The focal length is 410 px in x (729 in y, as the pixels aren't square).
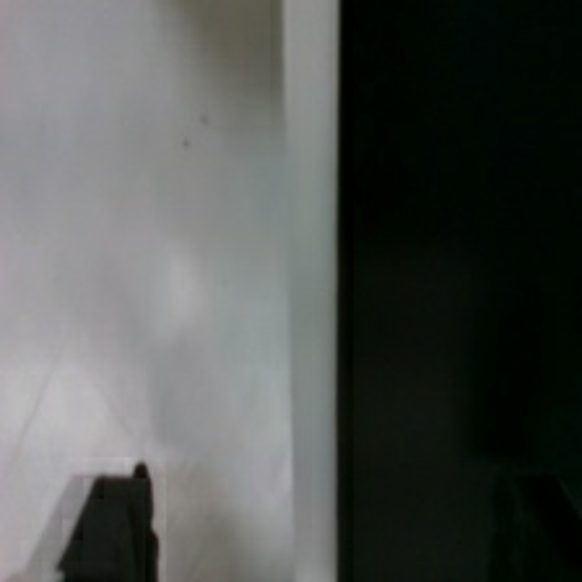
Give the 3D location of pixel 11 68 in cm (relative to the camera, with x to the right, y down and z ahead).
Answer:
(-5.3, -2.3, 7.7)

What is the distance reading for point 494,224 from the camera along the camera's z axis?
0.238 feet

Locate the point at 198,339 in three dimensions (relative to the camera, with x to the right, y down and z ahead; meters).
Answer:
(-0.020, 0.006, 0.085)

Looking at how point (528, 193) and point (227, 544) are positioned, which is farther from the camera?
point (227, 544)

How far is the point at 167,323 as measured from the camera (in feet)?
0.277

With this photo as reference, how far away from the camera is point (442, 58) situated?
0.225 ft

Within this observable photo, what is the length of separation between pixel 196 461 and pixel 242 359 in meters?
0.018

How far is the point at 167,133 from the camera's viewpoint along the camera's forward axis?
78mm

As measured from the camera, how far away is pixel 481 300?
75 millimetres

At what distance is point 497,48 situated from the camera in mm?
74

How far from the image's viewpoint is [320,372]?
6.1 cm

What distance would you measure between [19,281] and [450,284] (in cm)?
8.6

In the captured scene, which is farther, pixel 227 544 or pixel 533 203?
pixel 227 544

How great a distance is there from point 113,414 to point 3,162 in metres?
0.035

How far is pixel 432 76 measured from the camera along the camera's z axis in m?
0.069

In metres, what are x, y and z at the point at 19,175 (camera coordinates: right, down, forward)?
(-0.054, -0.012, 0.081)

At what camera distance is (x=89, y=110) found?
0.078 m

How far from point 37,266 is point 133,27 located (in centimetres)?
3.5
